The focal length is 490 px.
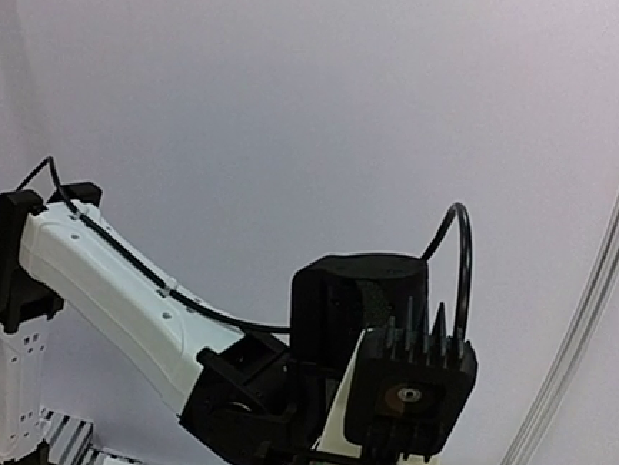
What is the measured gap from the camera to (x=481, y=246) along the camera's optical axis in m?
0.66

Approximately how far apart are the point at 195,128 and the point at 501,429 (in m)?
0.69

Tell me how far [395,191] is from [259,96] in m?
0.21

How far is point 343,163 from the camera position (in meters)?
0.62

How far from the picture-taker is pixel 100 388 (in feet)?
2.28

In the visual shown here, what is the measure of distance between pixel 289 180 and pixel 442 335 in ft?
1.64

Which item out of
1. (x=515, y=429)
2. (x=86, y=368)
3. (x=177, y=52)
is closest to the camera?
(x=177, y=52)

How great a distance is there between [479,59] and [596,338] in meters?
0.46

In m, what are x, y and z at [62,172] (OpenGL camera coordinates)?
(-0.334, 0.083, -0.599)

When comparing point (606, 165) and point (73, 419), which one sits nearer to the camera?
point (606, 165)

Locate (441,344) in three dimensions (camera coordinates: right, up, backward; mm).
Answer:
(37, -31, -132)

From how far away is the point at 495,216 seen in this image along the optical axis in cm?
64.9

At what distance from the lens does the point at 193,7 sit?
1.817 feet

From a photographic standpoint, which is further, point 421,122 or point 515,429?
point 515,429

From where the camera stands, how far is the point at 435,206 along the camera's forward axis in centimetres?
64.0

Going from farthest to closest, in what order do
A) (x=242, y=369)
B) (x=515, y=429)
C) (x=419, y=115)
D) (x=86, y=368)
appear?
(x=515, y=429) → (x=86, y=368) → (x=419, y=115) → (x=242, y=369)

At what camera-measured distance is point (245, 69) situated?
579 millimetres

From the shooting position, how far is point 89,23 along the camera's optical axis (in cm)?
54.9

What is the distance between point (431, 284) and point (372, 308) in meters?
0.46

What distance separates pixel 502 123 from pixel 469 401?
1.434 feet

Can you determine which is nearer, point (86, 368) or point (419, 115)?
point (419, 115)

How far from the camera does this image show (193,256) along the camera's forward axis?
641 mm

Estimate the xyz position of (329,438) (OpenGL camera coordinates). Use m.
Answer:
(0.008, -0.085, -0.189)
